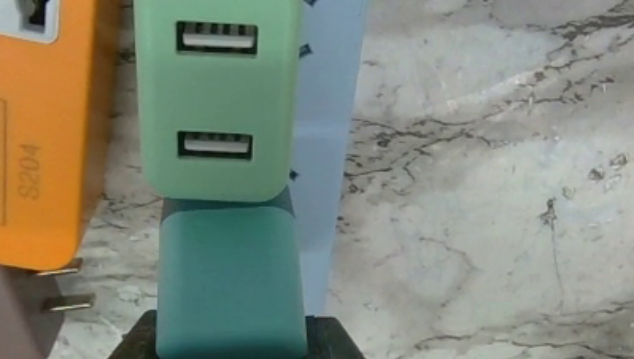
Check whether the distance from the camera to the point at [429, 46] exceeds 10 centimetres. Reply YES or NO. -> YES.
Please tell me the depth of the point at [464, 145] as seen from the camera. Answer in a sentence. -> In camera coordinates, the point at [464, 145] has a depth of 20.0 centimetres.
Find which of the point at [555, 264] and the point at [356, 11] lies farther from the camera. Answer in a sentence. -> For the point at [555, 264] versus the point at [356, 11], the deeper object is the point at [555, 264].
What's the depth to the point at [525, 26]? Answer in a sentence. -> Looking through the camera, the point at [525, 26] is about 18.6 centimetres away.
